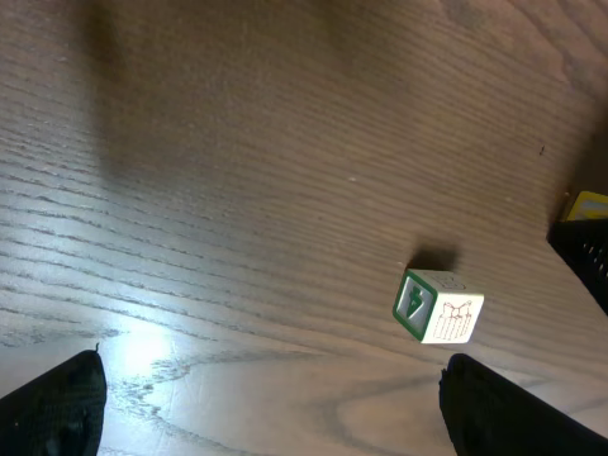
How far from the camera would you say pixel 172,76 is?
Answer:
In this image, the depth of pixel 172,76 is roughly 6.3 in.
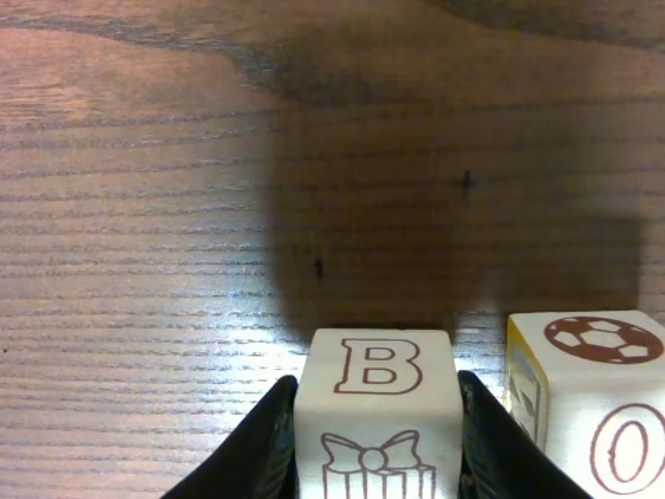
How far from the camera would you say pixel 527,441 is?
Answer:
In this image, the depth of pixel 527,441 is roughly 2.5 in.
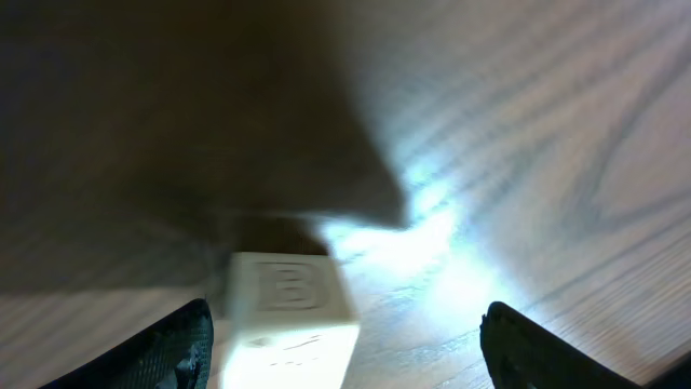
How far from the camera would you say pixel 608,23 is?
Answer:
In this image, the depth of pixel 608,23 is roughly 3.9 in.
